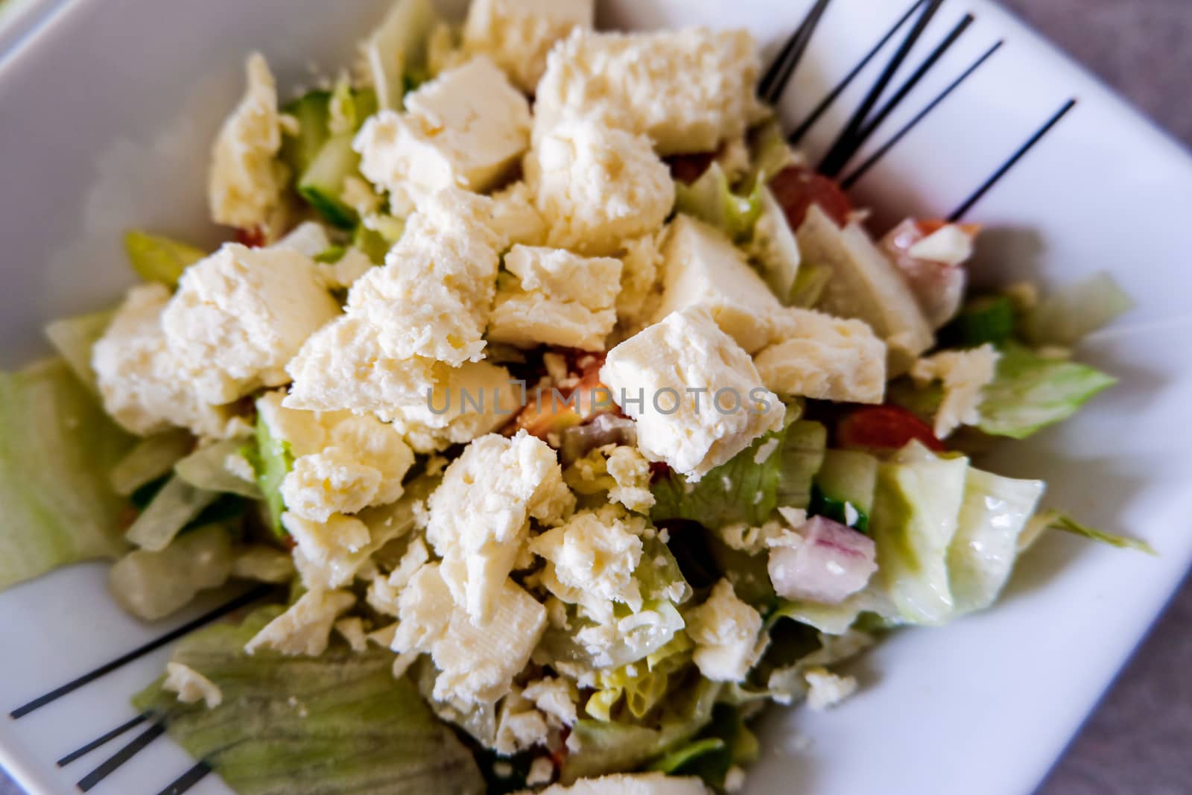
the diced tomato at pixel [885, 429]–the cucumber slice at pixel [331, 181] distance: 0.10 m
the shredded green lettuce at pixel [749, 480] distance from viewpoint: 0.15 m
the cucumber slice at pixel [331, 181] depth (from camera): 0.17 m
